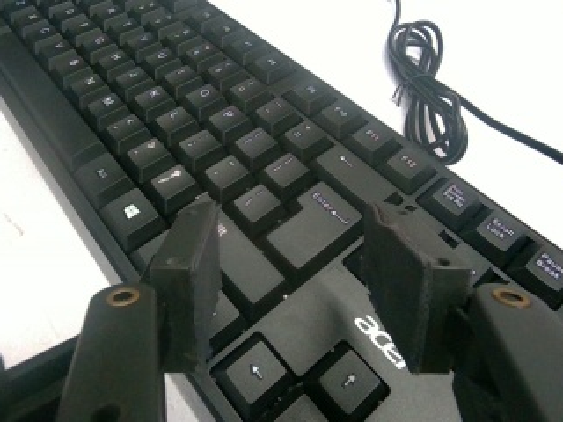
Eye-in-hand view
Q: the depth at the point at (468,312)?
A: around 7.1 cm
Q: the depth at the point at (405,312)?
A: around 8.0 cm
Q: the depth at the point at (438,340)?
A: around 7.6 cm
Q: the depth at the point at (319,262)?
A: around 13.4 cm
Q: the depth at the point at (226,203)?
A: around 14.7 cm
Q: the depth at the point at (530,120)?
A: around 21.5 cm
